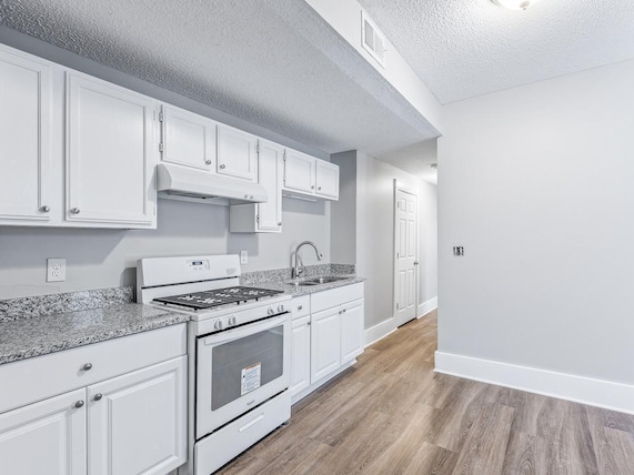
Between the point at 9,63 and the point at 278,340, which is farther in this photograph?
the point at 278,340

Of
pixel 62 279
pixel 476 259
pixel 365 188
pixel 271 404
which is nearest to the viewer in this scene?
pixel 62 279

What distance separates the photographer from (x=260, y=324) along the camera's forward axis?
87.6 inches

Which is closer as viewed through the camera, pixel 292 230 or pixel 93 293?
pixel 93 293

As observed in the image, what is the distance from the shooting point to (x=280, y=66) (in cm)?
215

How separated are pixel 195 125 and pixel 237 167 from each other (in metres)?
0.41

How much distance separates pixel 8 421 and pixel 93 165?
119 centimetres

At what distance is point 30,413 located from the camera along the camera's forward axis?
1324 mm

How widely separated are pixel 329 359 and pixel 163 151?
83.8 inches

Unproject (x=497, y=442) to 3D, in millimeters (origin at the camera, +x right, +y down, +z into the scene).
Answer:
(1189, 1343, 2156)

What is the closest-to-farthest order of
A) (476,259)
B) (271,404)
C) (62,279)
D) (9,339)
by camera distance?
(9,339)
(62,279)
(271,404)
(476,259)

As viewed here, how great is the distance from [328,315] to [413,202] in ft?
10.4

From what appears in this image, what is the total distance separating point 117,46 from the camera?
76.2 inches

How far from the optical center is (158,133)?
2.11 metres

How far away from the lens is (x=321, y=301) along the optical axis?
9.58 feet

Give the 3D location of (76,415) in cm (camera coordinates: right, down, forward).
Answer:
(-100, 75, 145)

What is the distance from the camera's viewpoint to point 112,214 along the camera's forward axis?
1903mm

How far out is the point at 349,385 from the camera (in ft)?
9.96

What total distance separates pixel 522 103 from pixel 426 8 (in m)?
1.55

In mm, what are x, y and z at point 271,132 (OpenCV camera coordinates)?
(-442, -1032, 3335)

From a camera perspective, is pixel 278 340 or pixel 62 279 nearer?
pixel 62 279

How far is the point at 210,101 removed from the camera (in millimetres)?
2655

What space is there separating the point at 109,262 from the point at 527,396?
11.0 ft
